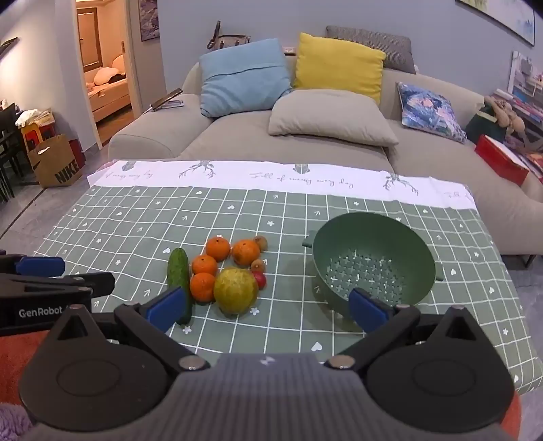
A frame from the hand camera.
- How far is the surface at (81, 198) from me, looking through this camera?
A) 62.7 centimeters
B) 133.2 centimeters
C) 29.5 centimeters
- A) 62.7 centimeters
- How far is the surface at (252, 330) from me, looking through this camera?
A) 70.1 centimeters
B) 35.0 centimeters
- B) 35.0 centimeters
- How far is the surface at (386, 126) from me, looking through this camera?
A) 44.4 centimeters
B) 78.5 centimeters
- B) 78.5 centimeters
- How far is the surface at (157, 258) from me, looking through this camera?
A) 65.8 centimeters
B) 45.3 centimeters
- B) 45.3 centimeters
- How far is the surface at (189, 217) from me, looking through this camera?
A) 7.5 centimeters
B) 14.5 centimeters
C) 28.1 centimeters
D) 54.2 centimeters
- D) 54.2 centimeters
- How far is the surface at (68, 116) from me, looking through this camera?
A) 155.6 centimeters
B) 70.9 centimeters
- A) 155.6 centimeters
